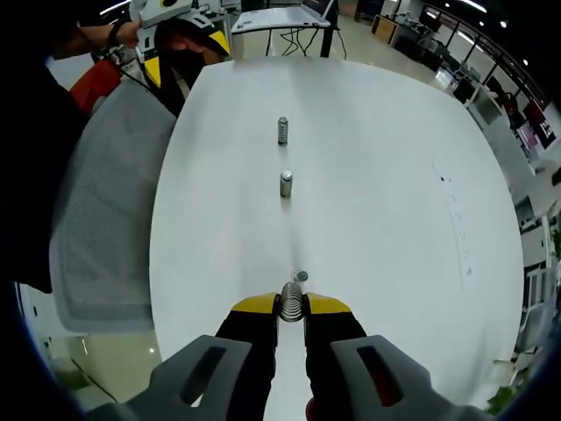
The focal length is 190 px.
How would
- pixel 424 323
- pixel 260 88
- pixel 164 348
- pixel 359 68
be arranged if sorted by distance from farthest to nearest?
pixel 359 68 → pixel 260 88 → pixel 424 323 → pixel 164 348

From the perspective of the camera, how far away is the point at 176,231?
0.810 ft

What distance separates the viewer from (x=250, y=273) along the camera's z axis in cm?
23.4

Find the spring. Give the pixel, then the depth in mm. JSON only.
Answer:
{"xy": [291, 302], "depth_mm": 110}

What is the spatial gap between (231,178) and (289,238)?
5.09 inches

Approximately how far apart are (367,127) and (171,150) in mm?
400

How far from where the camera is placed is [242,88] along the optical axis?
362mm

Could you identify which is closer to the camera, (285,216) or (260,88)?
(285,216)

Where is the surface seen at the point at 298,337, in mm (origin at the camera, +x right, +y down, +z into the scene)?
(14, 163, 208)

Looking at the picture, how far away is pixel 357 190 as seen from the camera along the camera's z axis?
0.280 metres

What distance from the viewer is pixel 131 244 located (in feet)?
0.784

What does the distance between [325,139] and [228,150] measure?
0.569ft

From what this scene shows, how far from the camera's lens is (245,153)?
295mm

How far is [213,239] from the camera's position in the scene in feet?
0.810

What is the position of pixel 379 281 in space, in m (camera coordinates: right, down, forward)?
(0.133, 0.097, 0.235)

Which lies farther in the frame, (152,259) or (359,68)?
(359,68)

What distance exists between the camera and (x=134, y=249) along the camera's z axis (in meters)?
0.241

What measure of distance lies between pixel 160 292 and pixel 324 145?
1.194 feet
